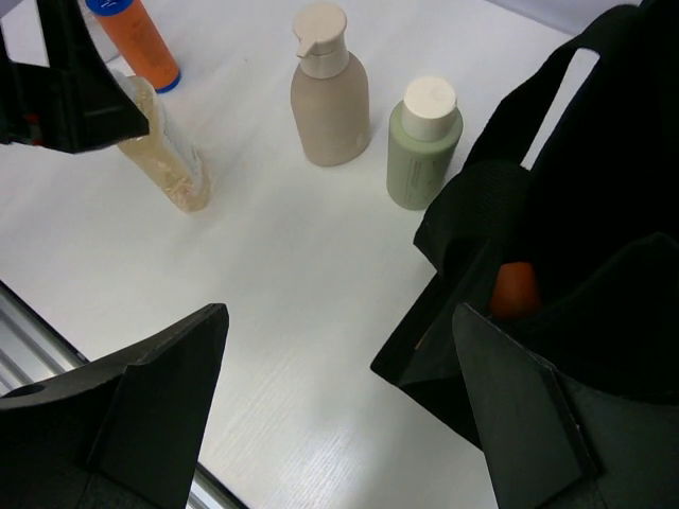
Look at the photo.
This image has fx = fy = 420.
**Question:** Estimate depth: the spot at <191, 296>.
A: 47.8 cm
B: 69.7 cm
**Answer:** A

**Question:** What's the distance to the spot at <413, 344> from the camera position?
A: 43.5 cm
B: 82.6 cm
C: 22.9 cm
D: 12.0 cm
**Answer:** A

**Question:** Find the depth of the spot at <143, 35>.
A: 103.7 cm
B: 50.3 cm
C: 72.2 cm
**Answer:** B

**Question:** What's the distance to the spot at <124, 231> from the camera position?
A: 104.0 cm
B: 426.8 cm
C: 51.4 cm
D: 210.7 cm
**Answer:** C

**Question:** Going by depth from the camera, is the spot at <87, 370> the nearer one relative to the spot at <419, 260>?
A: Yes
B: No
**Answer:** A

**Question:** What's the z-distance of the spot at <390, 334> from the camera?
A: 16.7 cm
B: 44.6 cm
C: 27.3 cm
**Answer:** B

**Question:** Compute the norm of the vector from the spot at <390, 334> to the spot at <143, 35>.
A: 46.5 cm
B: 67.0 cm
**Answer:** A

